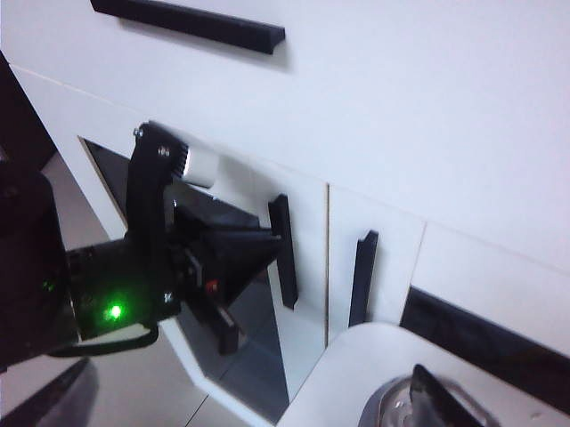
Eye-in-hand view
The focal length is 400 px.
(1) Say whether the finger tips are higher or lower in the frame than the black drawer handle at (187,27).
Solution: lower
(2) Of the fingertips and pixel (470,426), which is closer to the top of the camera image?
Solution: the fingertips
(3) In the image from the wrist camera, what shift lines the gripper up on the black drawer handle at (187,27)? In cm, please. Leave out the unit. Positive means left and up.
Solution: +5.4, +5.0
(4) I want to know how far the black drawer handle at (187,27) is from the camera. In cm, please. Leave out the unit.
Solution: 23.5
